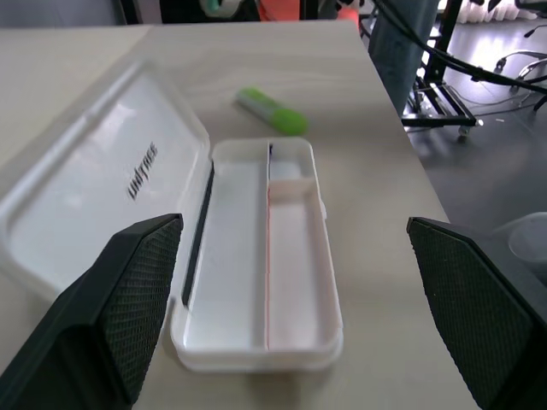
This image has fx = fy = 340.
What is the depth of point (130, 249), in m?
0.072
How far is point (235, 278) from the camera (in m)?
0.205
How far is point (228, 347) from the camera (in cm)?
17.3
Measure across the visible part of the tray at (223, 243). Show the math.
Physical span ≈ 15.3 cm
Edge pixels: (45, 154), (338, 301)
Span in pixels = √((338 − 45)² + (301 − 154)²) = 328 px
